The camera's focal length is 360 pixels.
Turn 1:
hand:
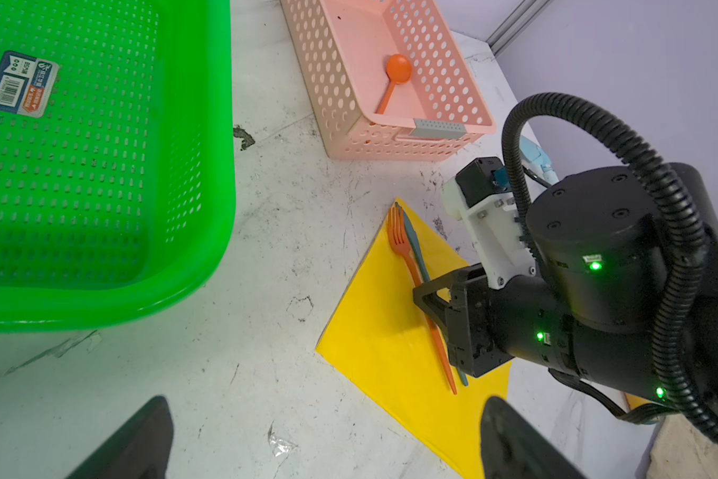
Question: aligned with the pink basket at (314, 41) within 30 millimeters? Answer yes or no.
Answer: no

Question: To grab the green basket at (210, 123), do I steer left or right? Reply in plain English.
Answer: My answer: left.

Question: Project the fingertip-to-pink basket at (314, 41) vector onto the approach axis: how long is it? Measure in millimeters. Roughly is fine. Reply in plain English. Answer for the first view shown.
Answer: Looks like 374 millimeters.

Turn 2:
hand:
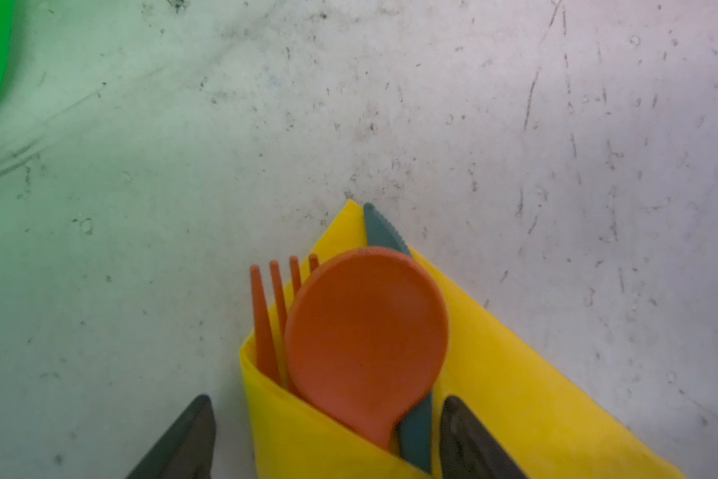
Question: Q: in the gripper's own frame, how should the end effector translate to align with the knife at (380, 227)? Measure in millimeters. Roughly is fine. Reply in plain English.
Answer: Roughly 16 millimeters to the right and 38 millimeters up.

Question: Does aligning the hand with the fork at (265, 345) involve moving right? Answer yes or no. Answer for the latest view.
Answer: no

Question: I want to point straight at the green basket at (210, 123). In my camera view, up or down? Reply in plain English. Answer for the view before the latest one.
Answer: It's up.

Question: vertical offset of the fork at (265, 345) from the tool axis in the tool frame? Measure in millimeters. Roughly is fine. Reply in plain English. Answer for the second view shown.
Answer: Offset is 15 millimeters up.

